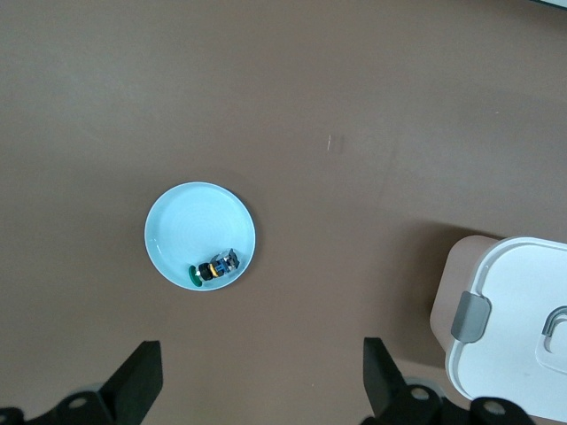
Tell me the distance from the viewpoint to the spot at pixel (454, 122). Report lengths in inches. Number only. 21.9
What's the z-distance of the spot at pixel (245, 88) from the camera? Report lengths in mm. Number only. 554
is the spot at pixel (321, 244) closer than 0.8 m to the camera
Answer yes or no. Yes
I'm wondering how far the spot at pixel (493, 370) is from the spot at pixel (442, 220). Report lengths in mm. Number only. 237
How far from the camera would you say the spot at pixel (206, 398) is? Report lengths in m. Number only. 0.634
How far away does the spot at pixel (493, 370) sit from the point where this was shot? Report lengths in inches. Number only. 17.7
